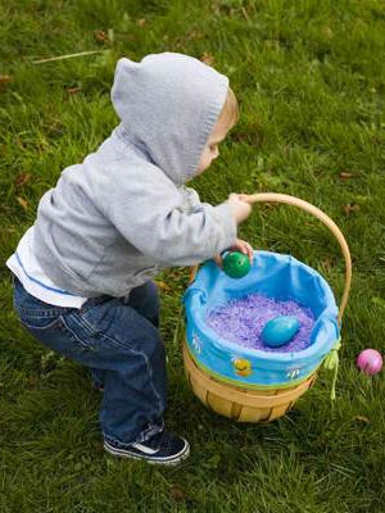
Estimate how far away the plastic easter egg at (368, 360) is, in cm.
279.1
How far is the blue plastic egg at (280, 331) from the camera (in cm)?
243.0
